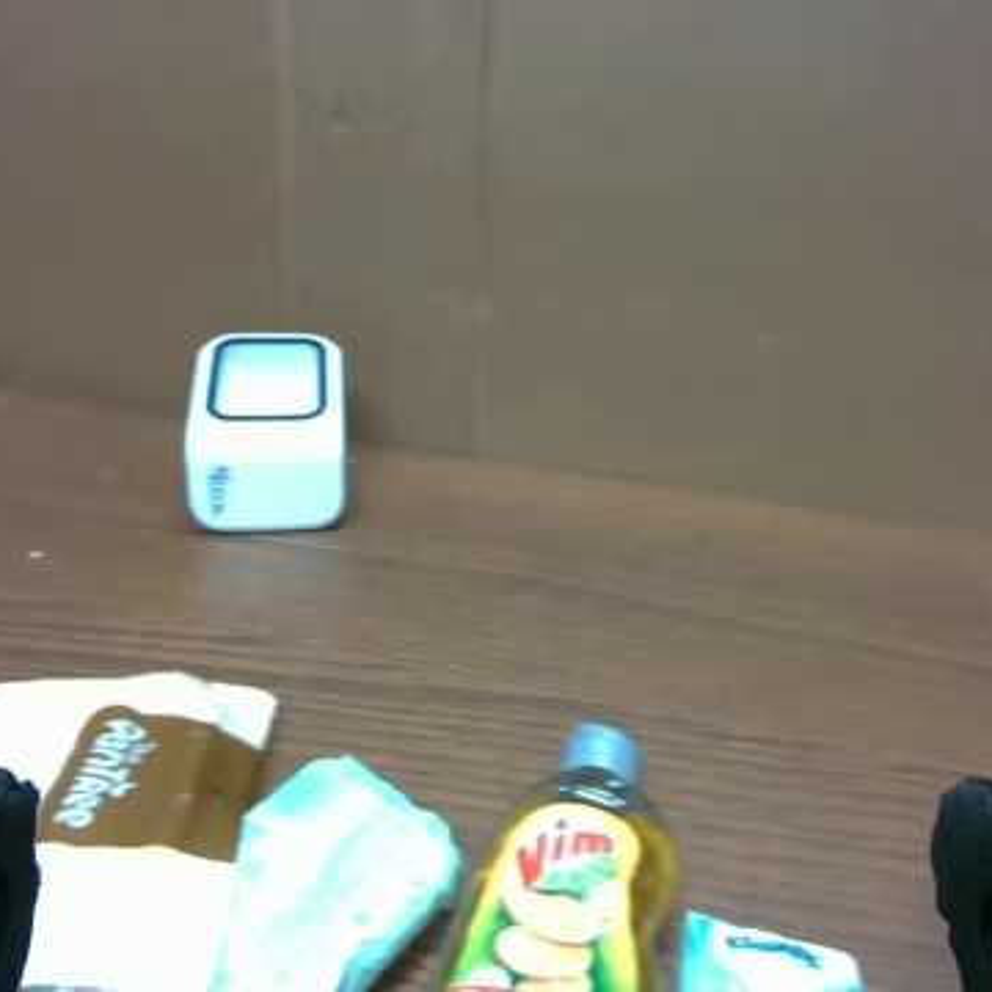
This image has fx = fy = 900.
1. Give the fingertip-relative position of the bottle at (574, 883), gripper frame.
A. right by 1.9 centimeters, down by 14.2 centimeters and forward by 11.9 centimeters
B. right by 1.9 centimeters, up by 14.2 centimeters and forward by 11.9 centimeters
A.
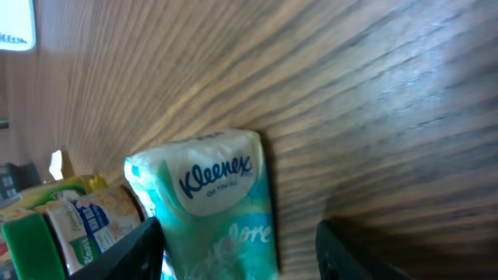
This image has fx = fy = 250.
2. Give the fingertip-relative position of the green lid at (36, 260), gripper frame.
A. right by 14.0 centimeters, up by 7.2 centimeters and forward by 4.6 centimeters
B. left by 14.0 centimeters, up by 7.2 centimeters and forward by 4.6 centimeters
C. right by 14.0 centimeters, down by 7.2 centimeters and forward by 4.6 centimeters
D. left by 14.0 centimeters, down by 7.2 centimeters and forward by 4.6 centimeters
D.
